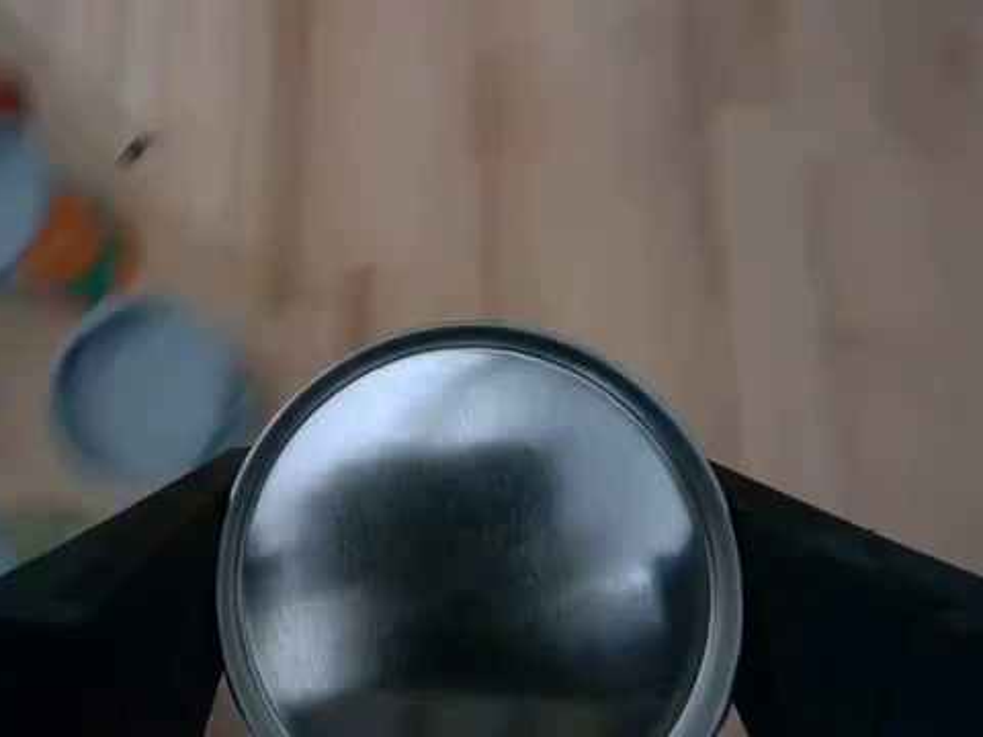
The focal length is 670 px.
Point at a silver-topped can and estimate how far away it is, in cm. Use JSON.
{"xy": [482, 535], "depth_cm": 8.7}
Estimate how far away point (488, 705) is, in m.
0.081
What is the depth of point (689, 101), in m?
0.403
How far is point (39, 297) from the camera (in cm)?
25.2
